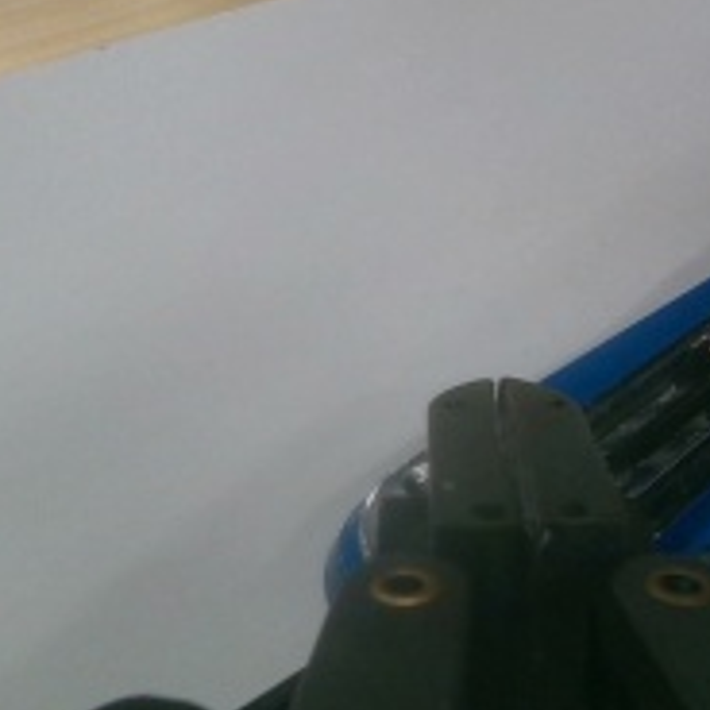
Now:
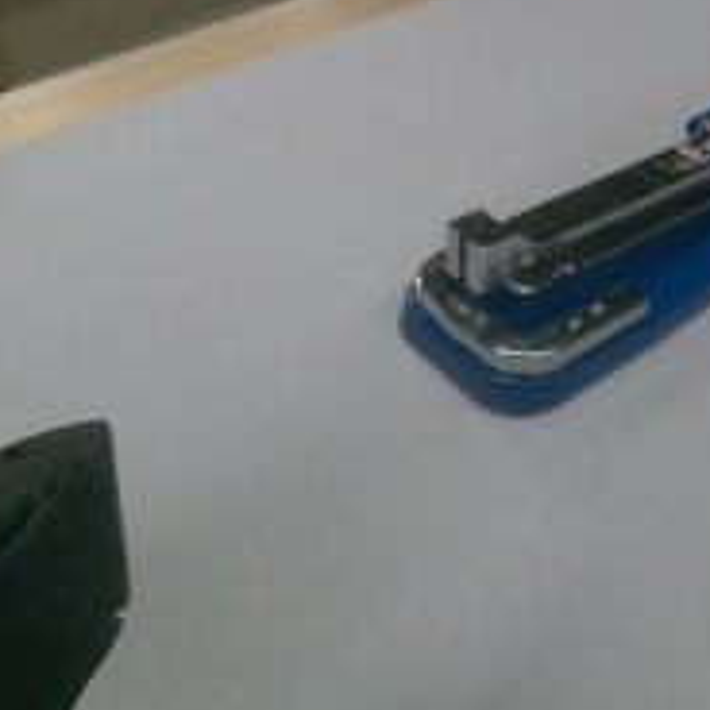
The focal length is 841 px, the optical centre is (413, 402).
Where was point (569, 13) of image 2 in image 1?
[520, 20]
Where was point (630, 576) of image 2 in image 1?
out of view
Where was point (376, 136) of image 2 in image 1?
[267, 201]
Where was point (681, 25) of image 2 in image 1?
[664, 51]
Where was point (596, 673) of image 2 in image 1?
out of view
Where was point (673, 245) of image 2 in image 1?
out of view
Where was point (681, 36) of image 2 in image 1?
[668, 68]
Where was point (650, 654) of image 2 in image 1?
out of view
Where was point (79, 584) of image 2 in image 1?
on the gripper
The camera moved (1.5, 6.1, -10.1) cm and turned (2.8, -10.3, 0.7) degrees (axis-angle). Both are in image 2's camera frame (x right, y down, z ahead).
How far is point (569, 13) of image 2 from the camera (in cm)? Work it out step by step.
Match in image 1: (520, 20)
Lens distortion: small
Corrected for the turn = (520, 20) rotated by (-2.8, 10.3, -0.7) degrees = (670, 53)
Disparity in x = 670 - 569 = 101 px
Pixels from centre = 670 - 413 = 257 px
Depth = (focal length · move right - pixels from centre · move ahead) / disparity = (841 · 1.5 - 257 · (-10.1)) / 101 = (1261.5 - (-2595.7)) / 101 = 3857.2 / 101 = 38.2 cm
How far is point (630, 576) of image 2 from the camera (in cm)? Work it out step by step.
Match in image 1: out of view, so can't triangulate
Depth by eye ≈ 18.2 cm
